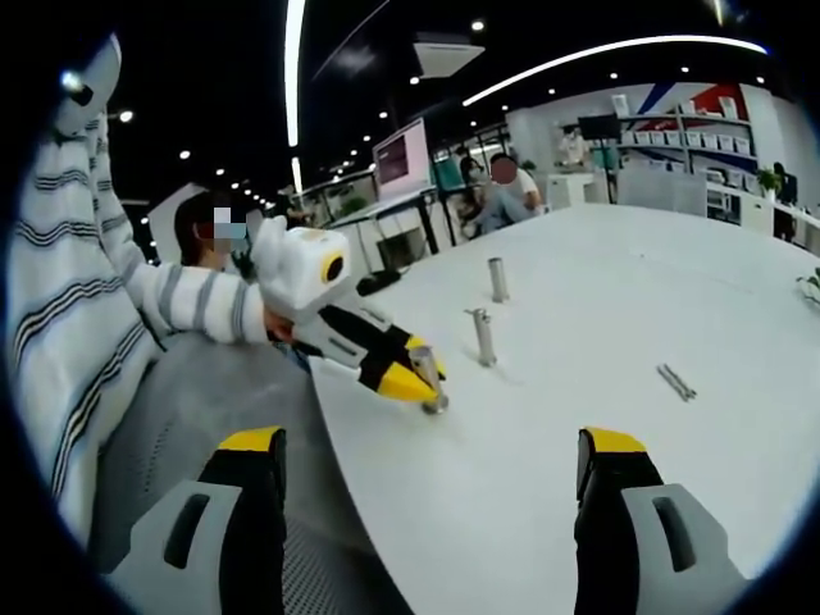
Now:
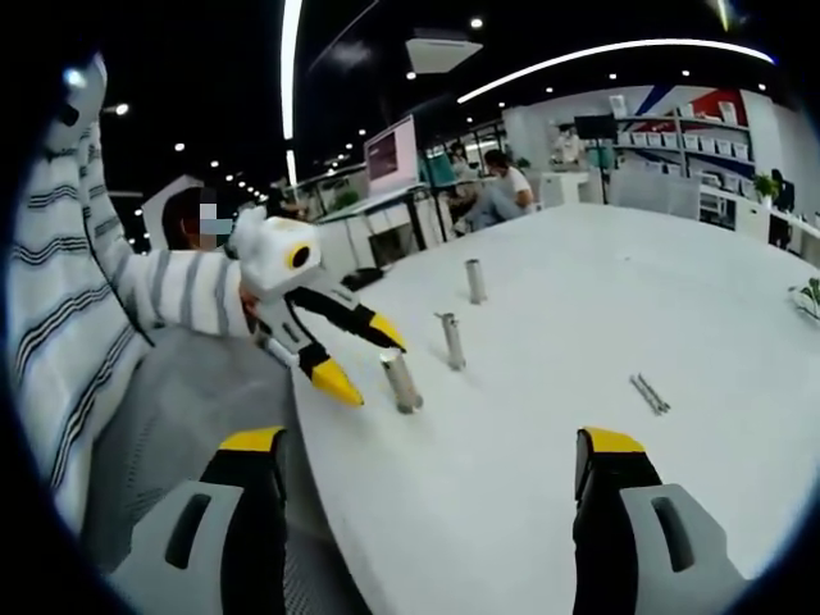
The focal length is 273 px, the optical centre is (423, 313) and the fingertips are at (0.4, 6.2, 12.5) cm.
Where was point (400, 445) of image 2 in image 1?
[427, 445]
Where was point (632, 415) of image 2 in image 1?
[659, 403]
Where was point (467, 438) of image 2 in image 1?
[500, 435]
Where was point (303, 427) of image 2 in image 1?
[329, 431]
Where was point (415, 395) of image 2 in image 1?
[441, 395]
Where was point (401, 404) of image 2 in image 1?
[426, 404]
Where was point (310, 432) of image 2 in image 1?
[338, 437]
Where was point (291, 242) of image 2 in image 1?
[324, 254]
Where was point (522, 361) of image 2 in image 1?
[550, 357]
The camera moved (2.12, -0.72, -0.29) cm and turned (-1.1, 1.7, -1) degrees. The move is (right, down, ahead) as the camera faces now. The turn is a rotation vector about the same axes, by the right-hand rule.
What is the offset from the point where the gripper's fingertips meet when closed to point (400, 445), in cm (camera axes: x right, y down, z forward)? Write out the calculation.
Match in image 1: (427, 445)
Lens distortion: too large to triangulate
Depth: about 21.3 cm
Right of the camera: about -2.0 cm
Down from the camera: about 11.3 cm
From the fingertips = (right, down, depth) - fingertips = (-2.0, 11.3, 21.3) - (0.4, 6.2, 12.5) = (-2.4, 5.1, 8.8) cm
Would the fingertips close on that exact spot? no
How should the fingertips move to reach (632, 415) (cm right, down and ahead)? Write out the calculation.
Match in image 1: (659, 403)
Lens distortion: too large to triangulate
Depth: about 16.5 cm
Right of the camera: about 17.3 cm
Down from the camera: about 8.5 cm
From the fingertips = (right, down, depth) - fingertips = (17.3, 8.5, 16.5) - (0.4, 6.2, 12.5) = (16.9, 2.3, 4.0) cm
Would the fingertips close on that exact spot? no
